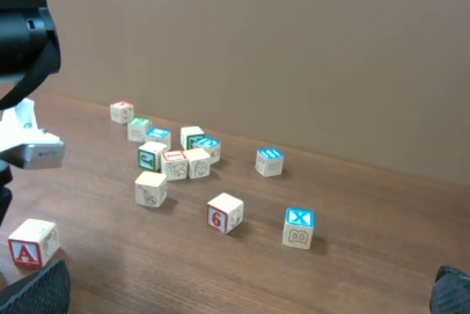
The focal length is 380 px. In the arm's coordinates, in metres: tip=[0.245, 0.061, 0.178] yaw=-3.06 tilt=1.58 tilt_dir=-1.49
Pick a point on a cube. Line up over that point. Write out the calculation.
Cube: pixel (225, 205)
Where the gripper would land: below the image
Offset right in the image: about -0.012 m
Offset up in the image: about 0.278 m
Image right, in the arm's axes = (cos(yaw), sin(yaw)) = (cos(-3.06), sin(-3.06)) = (-0.997, -0.082)
Image up, in the arm's axes = (-sin(yaw), cos(yaw)) = (0.082, -0.997)
Move = offset right * image right + offset up * image up = -0.012 * (-0.997, -0.082) + 0.278 * (0.082, -0.997) = (0.035, -0.276) m
Goal = tip + move = (0.245, 0.061) + (0.035, -0.276) = (0.280, -0.215) m
Distance to move = sqrt(0.035^2 + (-0.276)^2) = 0.278 m
Lined up to begin with (within 0.02 m)? 0.278 >= 0.02, so no
